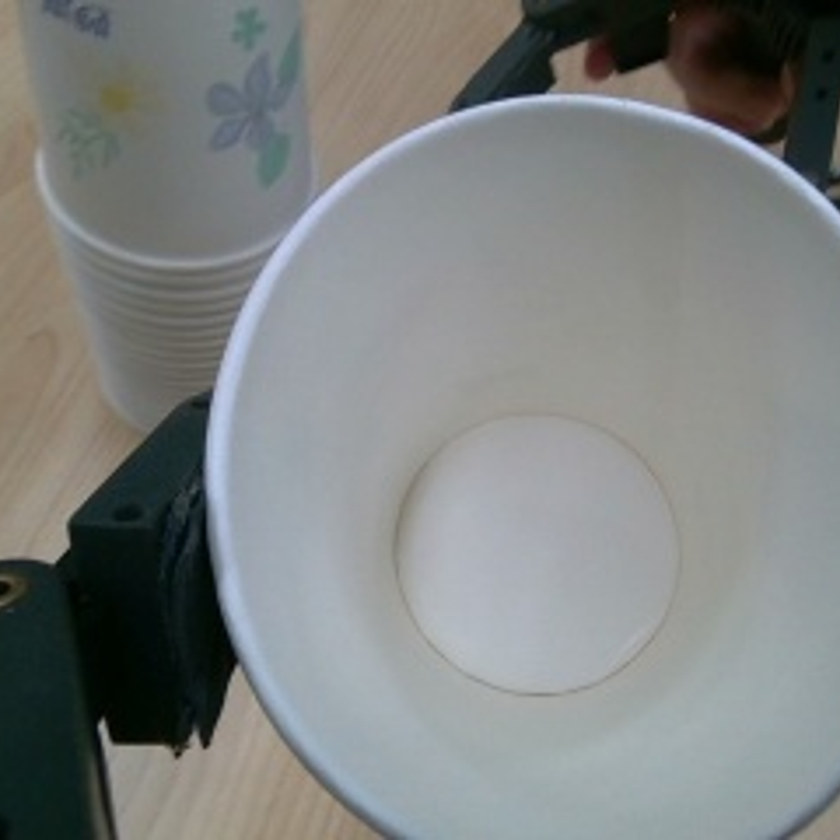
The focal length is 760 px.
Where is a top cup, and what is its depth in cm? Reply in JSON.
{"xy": [166, 78], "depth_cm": 15.3}
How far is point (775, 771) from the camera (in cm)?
6.8
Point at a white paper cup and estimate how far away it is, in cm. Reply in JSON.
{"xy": [572, 463], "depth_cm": 12.5}
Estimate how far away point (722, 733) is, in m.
0.078
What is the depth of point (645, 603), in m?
0.114
